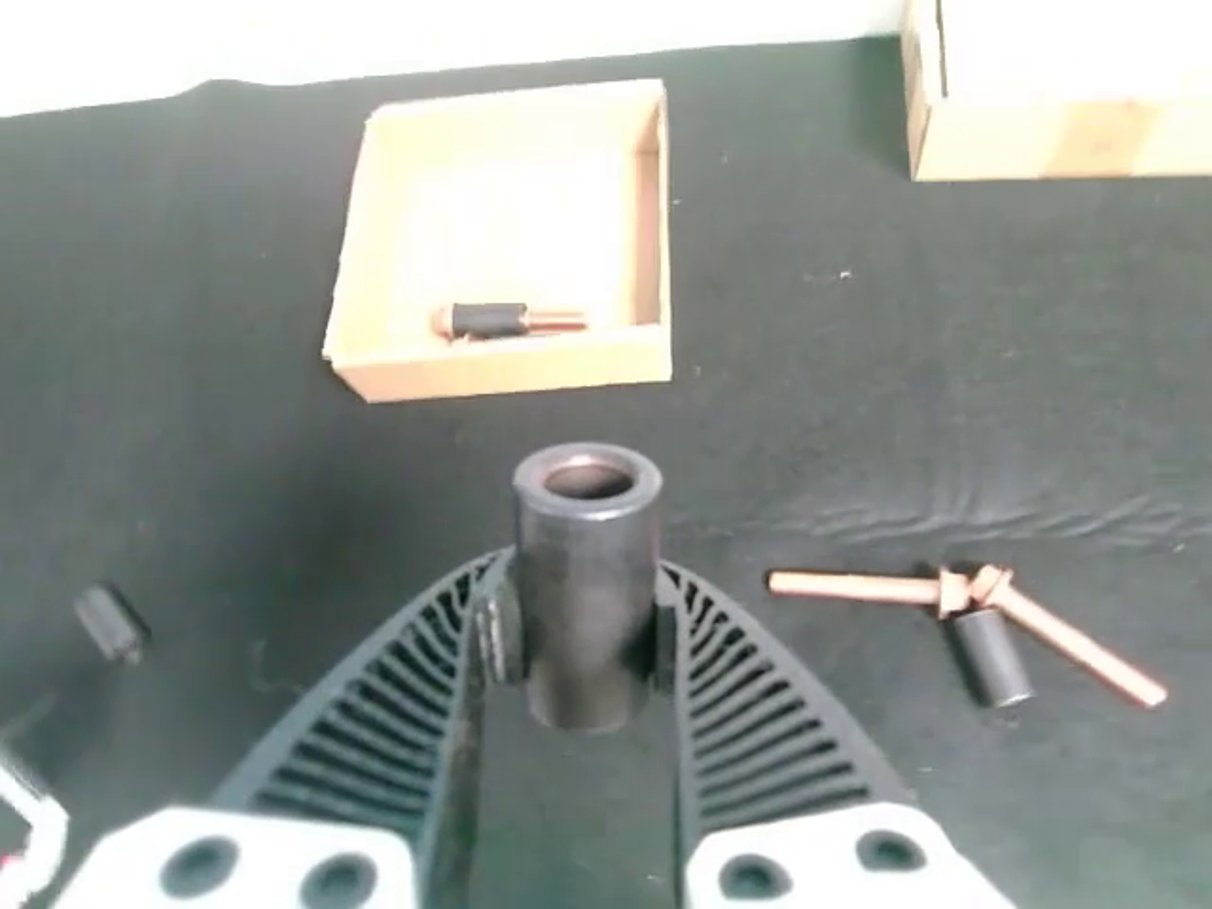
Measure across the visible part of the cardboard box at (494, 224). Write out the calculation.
Real span ≈ 15.1 cm
Edges: (486, 95), (506, 392)
Span in pixels = √((506 - 486)² + (392 - 95)²) = 298 px
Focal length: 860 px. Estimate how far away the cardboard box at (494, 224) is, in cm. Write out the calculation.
Depth = focal length · real span / span in pixels = 860 · 15.1 / 298 = 43.6 cm
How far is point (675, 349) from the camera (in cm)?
41.5
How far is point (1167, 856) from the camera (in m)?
0.30
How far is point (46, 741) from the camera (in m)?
0.38
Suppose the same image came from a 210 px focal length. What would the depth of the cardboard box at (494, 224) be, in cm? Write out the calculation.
Depth = focal length · real span / span in pixels = 210 · 15.1 / 298 = 10.6 cm
